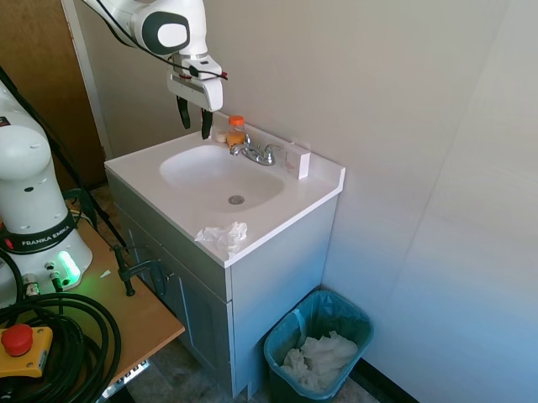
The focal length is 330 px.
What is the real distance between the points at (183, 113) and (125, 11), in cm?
28.2
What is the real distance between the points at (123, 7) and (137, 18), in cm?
6.7
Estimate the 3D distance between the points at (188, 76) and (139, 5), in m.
0.176
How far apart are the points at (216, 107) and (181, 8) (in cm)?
21.9
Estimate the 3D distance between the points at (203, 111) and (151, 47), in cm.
19.9
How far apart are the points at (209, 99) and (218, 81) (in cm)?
4.9
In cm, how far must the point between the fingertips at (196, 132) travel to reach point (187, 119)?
4.6
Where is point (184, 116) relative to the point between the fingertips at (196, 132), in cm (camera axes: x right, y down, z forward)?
-3.2, -4.4, -0.6
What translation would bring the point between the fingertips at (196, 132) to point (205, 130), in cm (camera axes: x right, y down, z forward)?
3.5, 0.5, -4.6
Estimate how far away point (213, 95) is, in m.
0.804
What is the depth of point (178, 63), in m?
0.793
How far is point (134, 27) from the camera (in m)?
0.691
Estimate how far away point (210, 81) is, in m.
0.791
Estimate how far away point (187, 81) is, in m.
0.844
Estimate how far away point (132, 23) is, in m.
0.691
